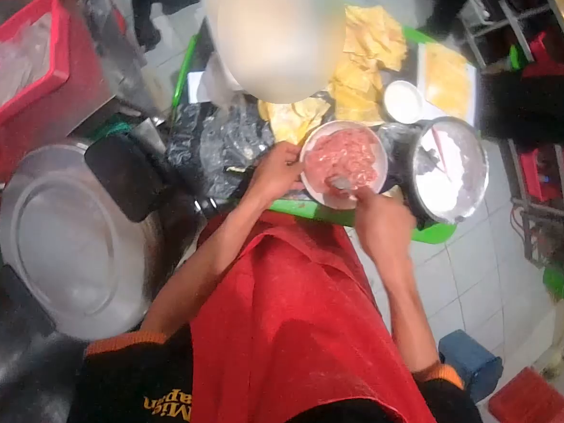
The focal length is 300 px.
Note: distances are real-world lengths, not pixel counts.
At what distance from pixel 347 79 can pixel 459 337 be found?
1954 millimetres

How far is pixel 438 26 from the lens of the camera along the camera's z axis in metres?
1.346

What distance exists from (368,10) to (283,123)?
31.9 cm

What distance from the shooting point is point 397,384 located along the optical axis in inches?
9.10

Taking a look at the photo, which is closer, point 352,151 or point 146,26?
point 352,151

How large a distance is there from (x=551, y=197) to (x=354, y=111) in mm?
1719

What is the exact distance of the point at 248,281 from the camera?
14.56 inches

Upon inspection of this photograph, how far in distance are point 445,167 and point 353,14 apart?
1.268 ft

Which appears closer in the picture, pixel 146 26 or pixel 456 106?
pixel 456 106

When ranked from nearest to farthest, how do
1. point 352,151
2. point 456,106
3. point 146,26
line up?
point 352,151 → point 456,106 → point 146,26

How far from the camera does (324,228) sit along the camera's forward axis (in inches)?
28.00

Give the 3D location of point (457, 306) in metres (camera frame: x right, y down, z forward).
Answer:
(1.238, 0.647, 1.724)

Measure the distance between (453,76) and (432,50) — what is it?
3.25 inches

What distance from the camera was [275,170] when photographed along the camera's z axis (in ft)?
1.553

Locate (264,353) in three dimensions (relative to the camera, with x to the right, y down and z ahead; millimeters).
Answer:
(-17, 129, 248)

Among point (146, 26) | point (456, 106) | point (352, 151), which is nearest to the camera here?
point (352, 151)

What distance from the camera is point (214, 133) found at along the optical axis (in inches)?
21.95

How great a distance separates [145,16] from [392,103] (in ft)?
3.918

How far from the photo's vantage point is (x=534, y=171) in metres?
1.306

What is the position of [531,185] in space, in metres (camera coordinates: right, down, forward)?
(1.574, -0.208, 1.365)

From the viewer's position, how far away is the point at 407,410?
7.72 inches

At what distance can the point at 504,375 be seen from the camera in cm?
192.6
